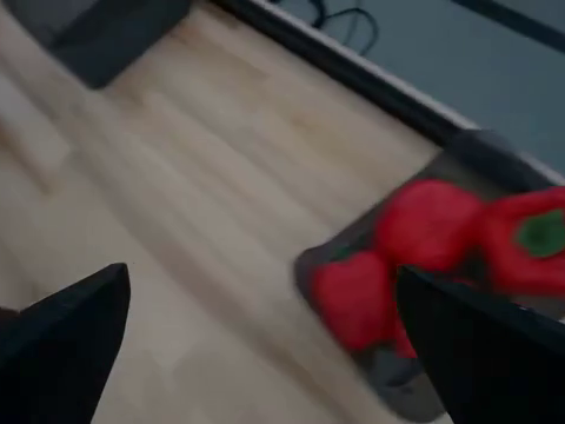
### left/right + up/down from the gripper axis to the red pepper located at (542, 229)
right: 17.8 cm, down: 3.3 cm

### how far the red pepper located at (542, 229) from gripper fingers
approx. 21.5 cm

